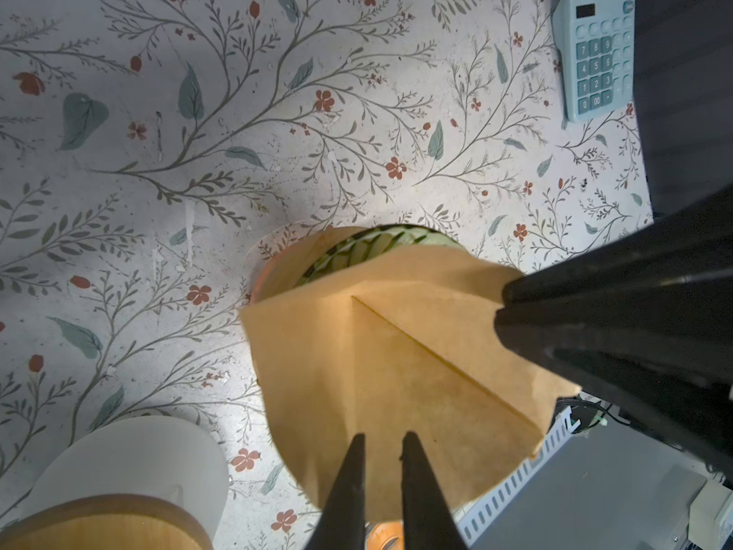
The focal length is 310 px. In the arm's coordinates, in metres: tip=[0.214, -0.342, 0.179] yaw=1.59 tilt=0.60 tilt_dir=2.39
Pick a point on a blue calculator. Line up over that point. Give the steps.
Blue calculator: at (592, 27)
Where the gripper would land: (289, 334)
Error right in the image ≈ 0.314 m
Error up in the image ≈ 0.288 m
Image right, in the arm's axes = (cos(yaw), sin(yaw)) = (cos(1.59), sin(1.59)) = (-0.019, 1.000)
Image up, in the arm's axes = (-sin(yaw), cos(yaw)) = (-1.000, -0.019)
Move = error right × image right + error up × image up = 0.314 × (-0.019, 1.000) + 0.288 × (-1.000, -0.019) = (-0.294, 0.309) m
Goal = tip + move = (0.214, -0.342) + (-0.294, 0.309) = (-0.080, -0.033) m
Length of the move = √((-0.294)² + 0.309²) = 0.427 m
Lined up already (within 0.02 m)? 0.427 ≥ 0.02, so no
